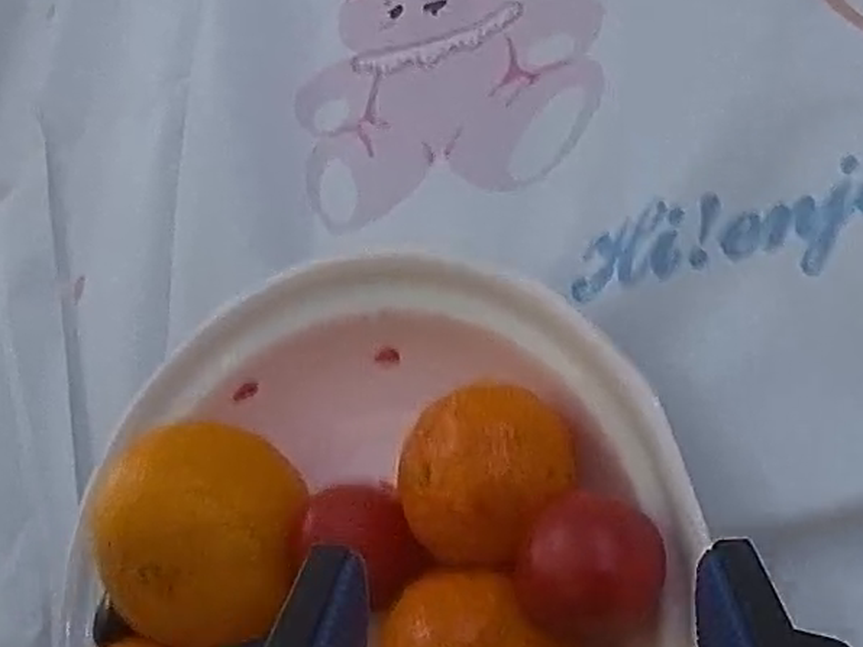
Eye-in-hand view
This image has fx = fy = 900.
A list sorted from nearest to farthest from the camera puts the pink rabbit before the red tomato @ column 585, row 576. Is that order correct or wrong?

Wrong

Which image direction, right or left, takes a centred tool away from the red tomato @ column 585, row 576?

Left

